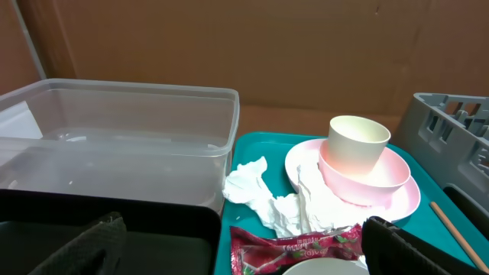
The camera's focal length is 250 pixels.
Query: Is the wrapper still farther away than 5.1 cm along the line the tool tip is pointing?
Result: Yes
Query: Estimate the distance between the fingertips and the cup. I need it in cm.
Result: The gap is 25.2 cm.
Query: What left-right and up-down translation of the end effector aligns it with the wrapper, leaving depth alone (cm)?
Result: Needs 4.7 cm right and 10.9 cm down to point at the wrapper.
